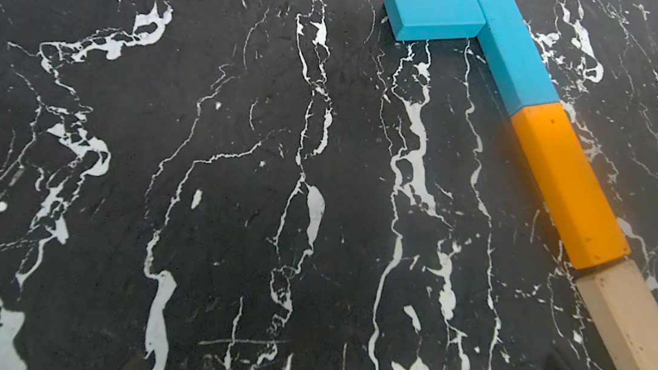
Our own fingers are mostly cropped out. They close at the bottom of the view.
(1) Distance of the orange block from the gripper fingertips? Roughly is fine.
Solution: approximately 0.17 metres
